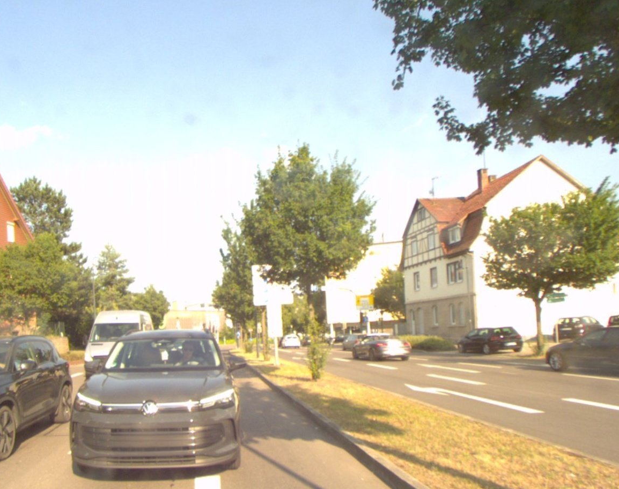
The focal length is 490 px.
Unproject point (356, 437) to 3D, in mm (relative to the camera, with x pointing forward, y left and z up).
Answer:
(6911, -656, -2738)

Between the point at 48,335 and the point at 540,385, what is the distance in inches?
1520

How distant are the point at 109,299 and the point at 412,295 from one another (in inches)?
1146

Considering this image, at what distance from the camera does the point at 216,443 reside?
14.5 feet

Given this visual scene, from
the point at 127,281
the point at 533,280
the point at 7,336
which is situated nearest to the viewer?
the point at 533,280

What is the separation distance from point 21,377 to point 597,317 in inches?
1521

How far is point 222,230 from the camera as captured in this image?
24.6 m

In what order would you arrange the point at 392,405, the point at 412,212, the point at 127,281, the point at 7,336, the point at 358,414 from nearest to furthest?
1. the point at 358,414
2. the point at 392,405
3. the point at 7,336
4. the point at 412,212
5. the point at 127,281

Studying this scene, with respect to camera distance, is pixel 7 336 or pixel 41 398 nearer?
pixel 41 398

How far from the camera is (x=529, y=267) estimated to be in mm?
25103

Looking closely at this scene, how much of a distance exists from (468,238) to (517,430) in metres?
30.5

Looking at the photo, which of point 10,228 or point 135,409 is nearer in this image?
point 135,409

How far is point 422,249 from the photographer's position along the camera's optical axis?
4342 cm

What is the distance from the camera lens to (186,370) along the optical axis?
21.6 feet

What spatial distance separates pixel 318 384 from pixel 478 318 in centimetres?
2480

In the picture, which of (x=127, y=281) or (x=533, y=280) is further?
(x=127, y=281)

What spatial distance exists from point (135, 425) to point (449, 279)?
37.0 m

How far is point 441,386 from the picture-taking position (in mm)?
14038

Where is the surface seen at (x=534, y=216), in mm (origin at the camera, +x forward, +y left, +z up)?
(24029, -9152, 913)

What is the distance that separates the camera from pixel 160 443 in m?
4.19

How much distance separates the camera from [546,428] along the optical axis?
327 inches

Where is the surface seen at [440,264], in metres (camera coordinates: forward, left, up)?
(40.54, -9.44, -1.77)

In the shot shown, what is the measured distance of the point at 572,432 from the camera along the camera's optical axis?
26.2 feet
